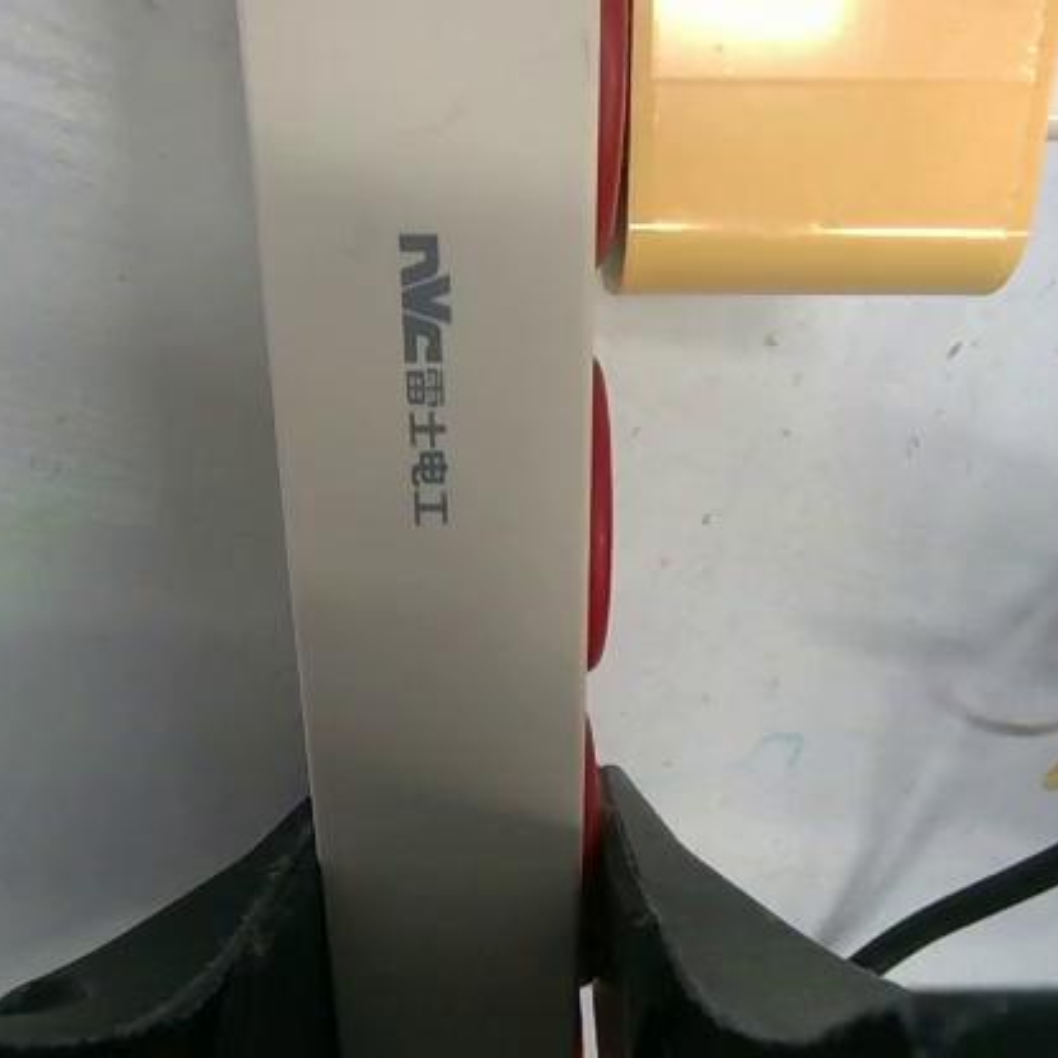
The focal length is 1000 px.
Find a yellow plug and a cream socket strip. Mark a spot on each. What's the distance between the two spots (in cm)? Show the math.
Yellow plug: at (825, 130), depth: about 9.8 cm
Cream socket strip: at (431, 509), depth: about 9.1 cm
Offset in the image plane: about 5.5 cm
Depth offset = 9.8 - 9.1 = 0.7 cm
Straight-line distance = sqrt(offset in the image plane^2 + depth offset^2) = sqrt(5.5^2 + 0.7^2) = 5.5 cm
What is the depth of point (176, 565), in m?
0.128
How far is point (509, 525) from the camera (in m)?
0.092
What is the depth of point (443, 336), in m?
0.086
